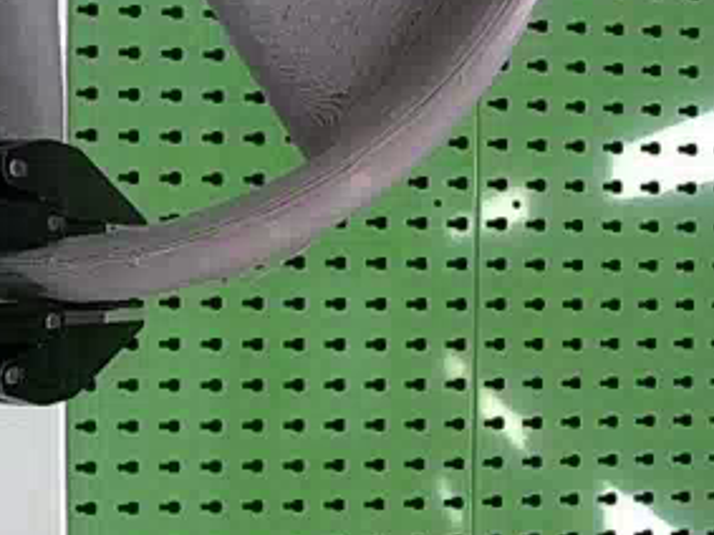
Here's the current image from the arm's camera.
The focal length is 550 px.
**Give me the depth of the spot at pixel (84,427).**
~0.649 m

**Give me the range from the camera to the spot at pixel (442,346).**
~0.671 m

**Give me the direct distance from the spot at pixel (566,493) to the spot at pixel (84,427).**
~0.598 m

